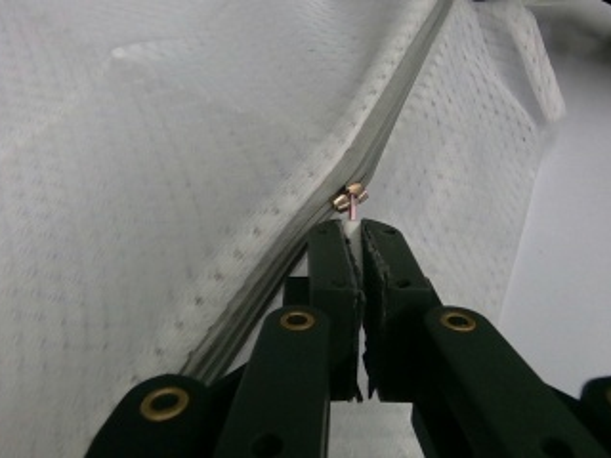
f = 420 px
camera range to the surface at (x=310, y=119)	7.0 inches
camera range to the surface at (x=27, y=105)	6.3 inches
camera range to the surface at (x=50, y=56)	6.8 inches
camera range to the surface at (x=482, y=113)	7.8 inches
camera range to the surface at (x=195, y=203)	5.5 inches
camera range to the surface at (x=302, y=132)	6.7 inches
